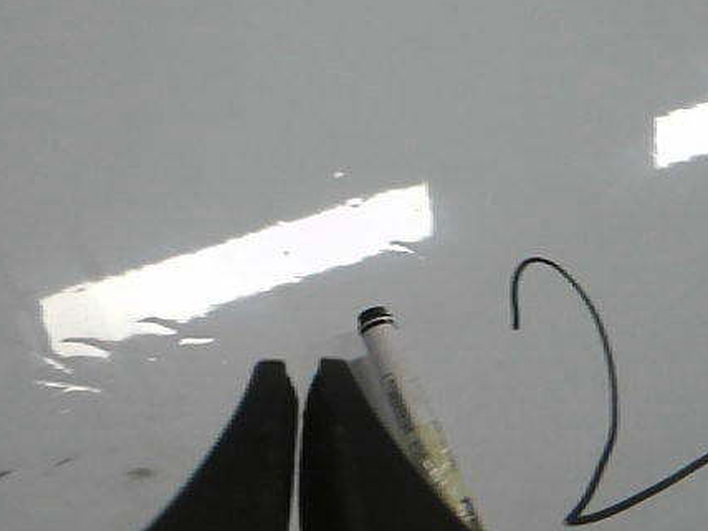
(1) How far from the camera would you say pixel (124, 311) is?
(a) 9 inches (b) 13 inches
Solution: b
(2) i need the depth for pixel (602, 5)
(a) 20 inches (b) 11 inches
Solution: a
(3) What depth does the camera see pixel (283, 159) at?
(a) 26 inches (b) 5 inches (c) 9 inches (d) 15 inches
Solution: d
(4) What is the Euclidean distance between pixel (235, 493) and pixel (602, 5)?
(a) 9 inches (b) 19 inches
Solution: b
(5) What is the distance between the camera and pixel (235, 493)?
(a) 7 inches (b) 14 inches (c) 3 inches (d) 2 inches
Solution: c
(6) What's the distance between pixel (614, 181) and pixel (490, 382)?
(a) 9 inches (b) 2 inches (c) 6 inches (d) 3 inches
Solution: c
